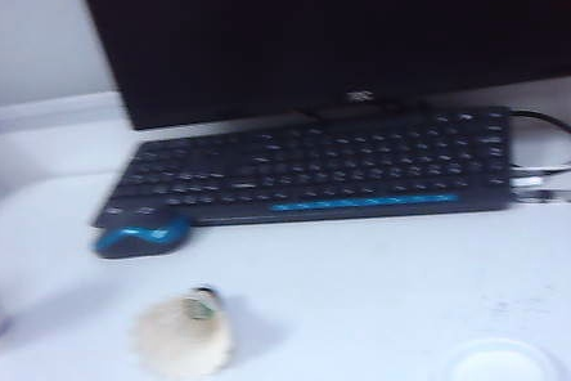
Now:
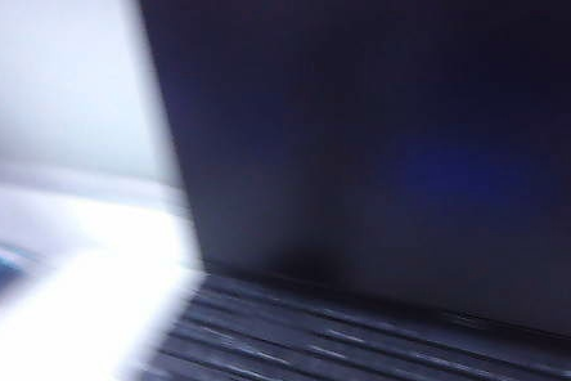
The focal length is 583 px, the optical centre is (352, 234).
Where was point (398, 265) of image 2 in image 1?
[309, 61]
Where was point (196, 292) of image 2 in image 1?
[147, 158]
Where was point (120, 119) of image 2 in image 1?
[53, 38]
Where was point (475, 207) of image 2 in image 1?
out of view
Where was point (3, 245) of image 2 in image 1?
out of view
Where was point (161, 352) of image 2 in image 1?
[126, 198]
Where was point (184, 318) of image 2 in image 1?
[141, 174]
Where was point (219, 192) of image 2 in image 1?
[150, 40]
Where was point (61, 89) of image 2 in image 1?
out of view
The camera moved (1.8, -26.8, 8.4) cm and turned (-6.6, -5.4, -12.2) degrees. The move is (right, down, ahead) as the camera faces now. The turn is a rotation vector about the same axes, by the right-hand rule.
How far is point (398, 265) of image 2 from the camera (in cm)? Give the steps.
Same point in image 1: (309, 61)
Lens distortion: small
Corrected for the turn = (309, 61) rotated by (6.6, 5.4, 12.2) degrees = (409, -14)
Shift in y = -14 - 265 = -279 px
Pixels from centre = -14 - 234 = -248 px
Depth = (focal length × move down - pixels from centre × move ahead) / shift = (583 × (-26.8) - (-248) × 8.4) / (-279) = (-15624.4 - (-2083.2)) / (-279) = -13541.2 / (-279) = 48.5 cm
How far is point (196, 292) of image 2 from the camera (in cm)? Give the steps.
Same point in image 1: (147, 158)
Lens distortion: small
Corrected for the turn = (147, 158) rotated by (6.6, 5.4, 12.2) degrees = (230, 56)
Shift in y = 56 - 292 = -236 px
Pixels from centre = 56 - 234 = -178 px
Depth = (focal length × move down - pixels from centre × move ahead) / shift = (583 × (-26.8) - (-178) × 8.4) / (-236) = (-15624.4 - (-1495.2)) / (-236) = -14129.2 / (-236) = 59.9 cm
